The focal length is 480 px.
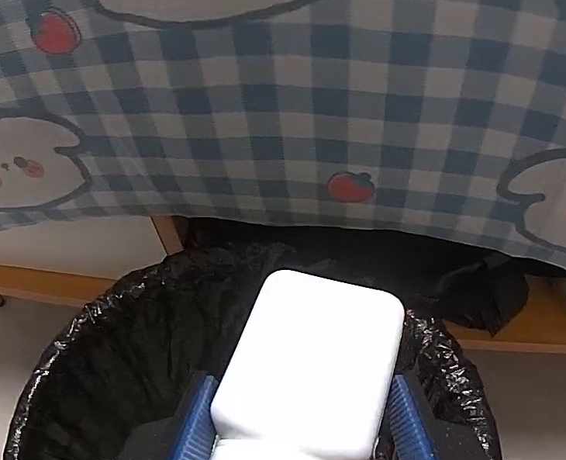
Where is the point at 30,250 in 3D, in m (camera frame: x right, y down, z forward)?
(-0.235, 0.015, 0.400)

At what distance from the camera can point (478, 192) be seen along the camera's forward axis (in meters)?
0.219

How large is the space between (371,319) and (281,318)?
0.023m

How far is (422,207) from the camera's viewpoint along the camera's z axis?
0.236 meters

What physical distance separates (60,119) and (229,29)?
10.6 cm

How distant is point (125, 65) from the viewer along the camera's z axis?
190mm

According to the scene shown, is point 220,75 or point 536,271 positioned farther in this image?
point 536,271

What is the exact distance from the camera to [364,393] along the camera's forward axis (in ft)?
0.349

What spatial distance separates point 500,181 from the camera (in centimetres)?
21.0

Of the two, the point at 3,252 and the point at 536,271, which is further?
the point at 3,252

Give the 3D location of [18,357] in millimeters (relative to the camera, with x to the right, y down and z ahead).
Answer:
(-357, 163, 555)

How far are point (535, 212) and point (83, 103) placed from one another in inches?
9.00

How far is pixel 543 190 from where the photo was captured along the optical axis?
205mm

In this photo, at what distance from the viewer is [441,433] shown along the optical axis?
0.084 metres

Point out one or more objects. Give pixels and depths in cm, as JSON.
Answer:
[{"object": "white bottle", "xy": [309, 382], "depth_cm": 10.8}, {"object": "table", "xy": [246, 72], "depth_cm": 18.6}]

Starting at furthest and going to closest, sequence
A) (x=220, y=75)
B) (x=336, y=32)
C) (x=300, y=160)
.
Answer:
(x=300, y=160) → (x=220, y=75) → (x=336, y=32)

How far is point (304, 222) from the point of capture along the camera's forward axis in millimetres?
271

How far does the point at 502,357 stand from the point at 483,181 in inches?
14.41
